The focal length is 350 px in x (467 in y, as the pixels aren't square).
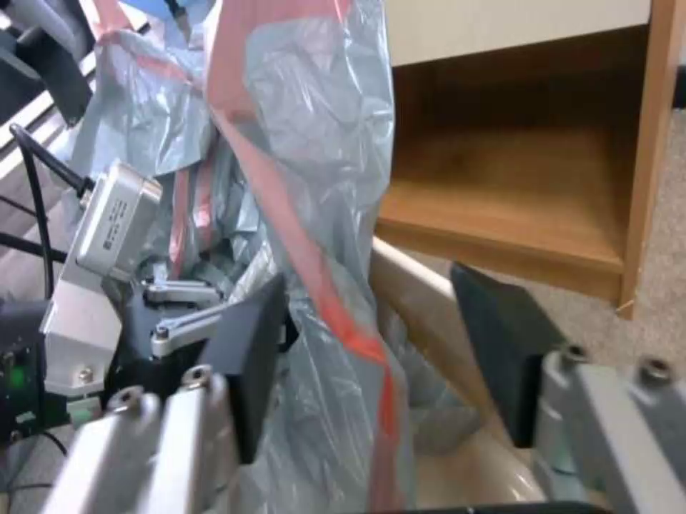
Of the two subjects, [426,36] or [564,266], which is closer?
[426,36]

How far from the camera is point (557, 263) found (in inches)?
18.00

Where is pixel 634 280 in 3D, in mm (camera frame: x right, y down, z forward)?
(323, 19, 387)

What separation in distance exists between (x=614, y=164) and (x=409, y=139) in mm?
330

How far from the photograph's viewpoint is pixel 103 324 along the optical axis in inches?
6.55

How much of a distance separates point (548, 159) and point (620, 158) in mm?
84

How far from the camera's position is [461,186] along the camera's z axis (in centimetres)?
55.3

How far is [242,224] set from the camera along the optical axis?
0.748 metres

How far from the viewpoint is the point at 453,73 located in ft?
2.341

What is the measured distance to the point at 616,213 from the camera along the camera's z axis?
0.418 meters

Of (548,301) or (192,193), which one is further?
(192,193)

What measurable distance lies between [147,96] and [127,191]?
2.339ft

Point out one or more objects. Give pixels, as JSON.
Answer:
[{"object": "trash can", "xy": [421, 315]}, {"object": "garbage bag", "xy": [314, 164]}]

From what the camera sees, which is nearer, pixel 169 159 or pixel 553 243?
pixel 553 243

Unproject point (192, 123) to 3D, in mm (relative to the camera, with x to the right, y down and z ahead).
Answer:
(-322, -215, 736)

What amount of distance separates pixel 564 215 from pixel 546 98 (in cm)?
21.3

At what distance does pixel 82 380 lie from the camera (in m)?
0.162

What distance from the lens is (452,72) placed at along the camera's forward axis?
0.713 meters
